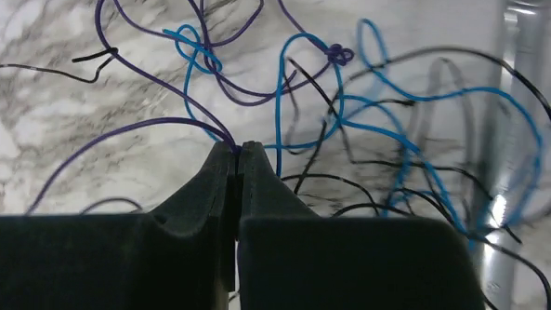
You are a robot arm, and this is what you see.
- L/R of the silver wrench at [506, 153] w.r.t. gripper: Right
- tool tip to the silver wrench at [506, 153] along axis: 8 mm
